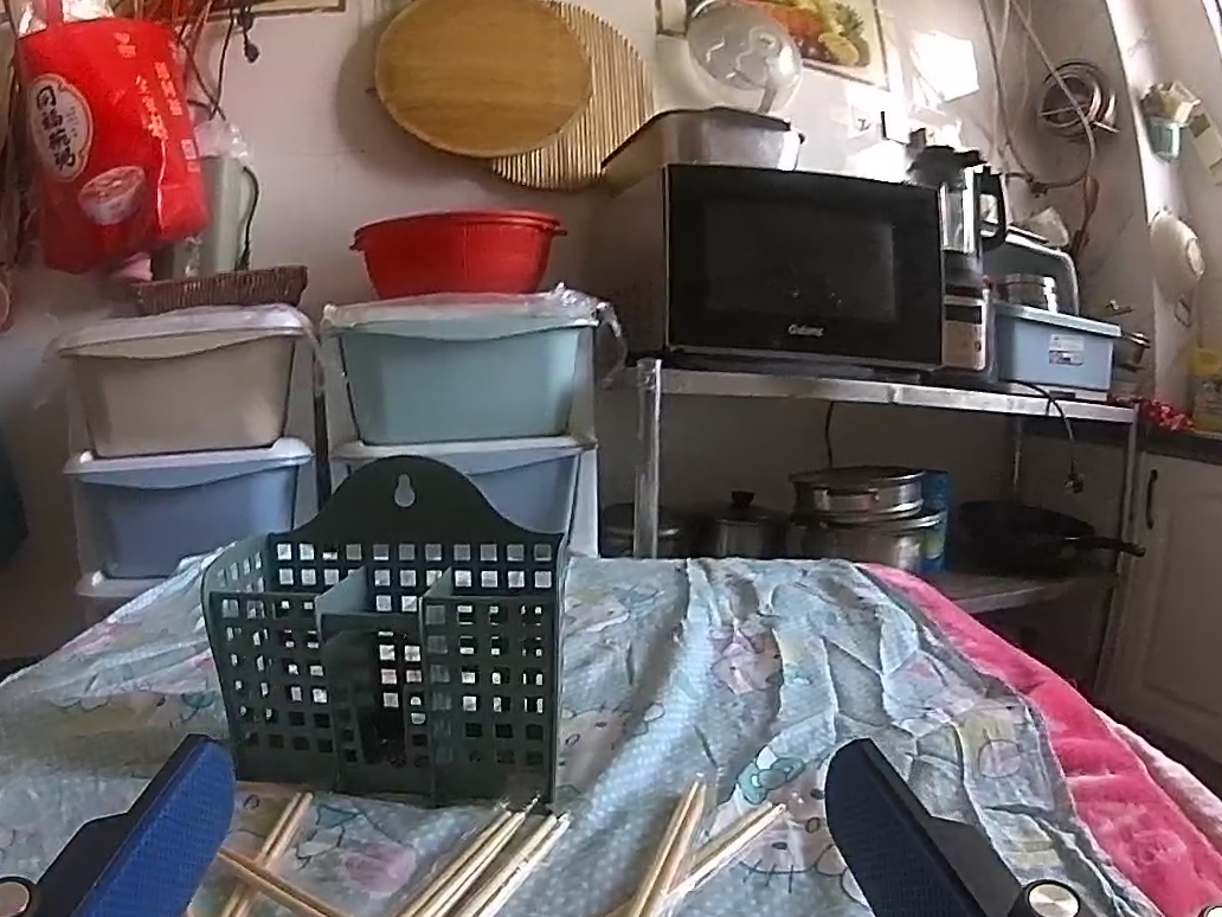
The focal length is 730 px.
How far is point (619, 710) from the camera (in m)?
0.438
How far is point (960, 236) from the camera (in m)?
1.004
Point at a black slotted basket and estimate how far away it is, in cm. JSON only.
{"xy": [383, 645], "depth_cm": 34.0}
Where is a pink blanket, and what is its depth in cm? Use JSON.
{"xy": [1113, 768], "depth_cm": 30.5}
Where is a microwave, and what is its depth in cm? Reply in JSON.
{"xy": [718, 265], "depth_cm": 87.3}
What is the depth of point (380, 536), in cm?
39.1
